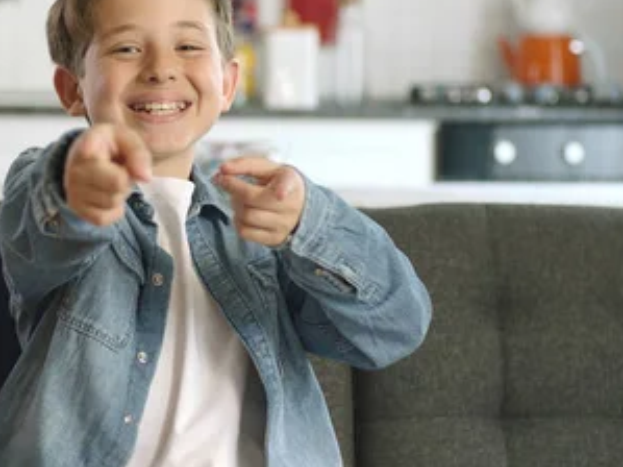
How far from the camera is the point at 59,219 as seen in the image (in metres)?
1.47

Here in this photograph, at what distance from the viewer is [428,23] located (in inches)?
216

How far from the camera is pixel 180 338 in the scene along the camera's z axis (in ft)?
5.49

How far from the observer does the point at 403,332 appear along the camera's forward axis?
1679 mm

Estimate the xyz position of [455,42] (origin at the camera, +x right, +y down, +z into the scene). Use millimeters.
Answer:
(480, -639, 5509)

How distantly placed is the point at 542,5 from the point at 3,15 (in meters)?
1.75

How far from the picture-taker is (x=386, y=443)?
2.12 meters

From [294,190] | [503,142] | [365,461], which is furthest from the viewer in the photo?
[503,142]

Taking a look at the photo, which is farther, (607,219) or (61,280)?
(607,219)

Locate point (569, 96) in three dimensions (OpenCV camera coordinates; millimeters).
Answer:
(795, -422, 5110)

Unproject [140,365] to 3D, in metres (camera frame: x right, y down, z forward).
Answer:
(-0.17, 0.13, 1.64)

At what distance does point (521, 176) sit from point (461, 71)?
0.80 m

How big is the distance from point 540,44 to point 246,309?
3841 mm

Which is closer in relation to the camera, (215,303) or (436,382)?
(215,303)

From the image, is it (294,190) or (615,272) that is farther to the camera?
(615,272)

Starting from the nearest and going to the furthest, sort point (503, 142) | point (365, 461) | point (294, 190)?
point (294, 190) → point (365, 461) → point (503, 142)

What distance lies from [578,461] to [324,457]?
1.78ft

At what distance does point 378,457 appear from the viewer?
83.1 inches

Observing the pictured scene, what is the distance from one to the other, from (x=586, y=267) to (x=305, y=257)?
0.79m

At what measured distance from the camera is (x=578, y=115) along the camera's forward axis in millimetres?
4847

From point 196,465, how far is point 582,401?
750 millimetres

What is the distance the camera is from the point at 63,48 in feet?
5.66

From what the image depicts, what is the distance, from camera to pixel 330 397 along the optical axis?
208 cm
